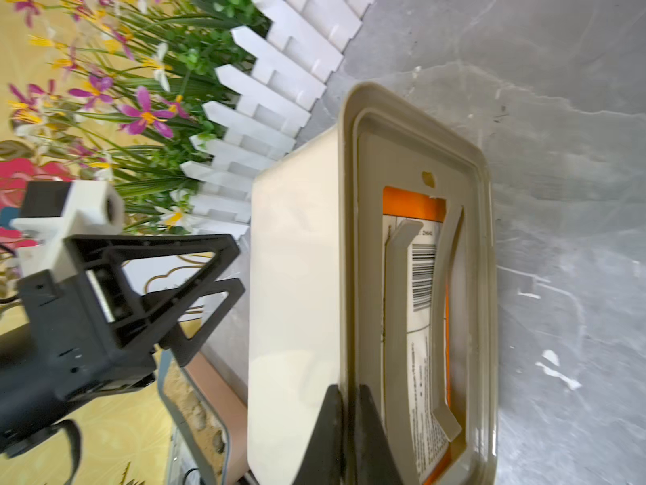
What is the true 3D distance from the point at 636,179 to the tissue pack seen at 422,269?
About 14.6 centimeters apart.
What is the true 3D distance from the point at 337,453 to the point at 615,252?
About 19.7 centimeters apart.
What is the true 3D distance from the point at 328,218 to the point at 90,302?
About 14.0 centimeters apart.
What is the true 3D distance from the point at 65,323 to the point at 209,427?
About 32.1 centimeters apart.
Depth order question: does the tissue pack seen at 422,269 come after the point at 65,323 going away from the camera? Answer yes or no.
no
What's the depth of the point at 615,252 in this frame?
Looks like 15.1 centimeters.
